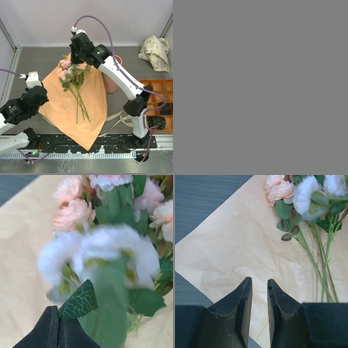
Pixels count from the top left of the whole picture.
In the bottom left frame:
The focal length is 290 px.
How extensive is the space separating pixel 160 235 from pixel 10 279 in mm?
237

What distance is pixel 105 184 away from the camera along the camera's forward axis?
342mm

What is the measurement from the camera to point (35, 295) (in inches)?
17.80

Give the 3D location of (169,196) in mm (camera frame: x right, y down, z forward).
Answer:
(109, -86, 406)

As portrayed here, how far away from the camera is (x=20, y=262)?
46.0 centimetres

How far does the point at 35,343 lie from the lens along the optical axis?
91 mm

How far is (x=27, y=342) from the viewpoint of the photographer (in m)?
0.092

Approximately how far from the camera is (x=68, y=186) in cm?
40.3

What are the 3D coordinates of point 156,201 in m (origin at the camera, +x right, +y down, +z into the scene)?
(0.088, -0.076, 0.382)

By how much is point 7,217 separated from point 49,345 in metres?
0.409

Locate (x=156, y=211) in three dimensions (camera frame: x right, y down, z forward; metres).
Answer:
(0.085, -0.061, 0.371)

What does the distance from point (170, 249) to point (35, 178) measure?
23.6cm

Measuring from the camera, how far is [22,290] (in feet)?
1.496

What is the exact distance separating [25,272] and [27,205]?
10.6cm

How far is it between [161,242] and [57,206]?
169mm

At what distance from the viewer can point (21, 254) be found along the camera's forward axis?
0.461 metres

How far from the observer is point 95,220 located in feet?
1.283
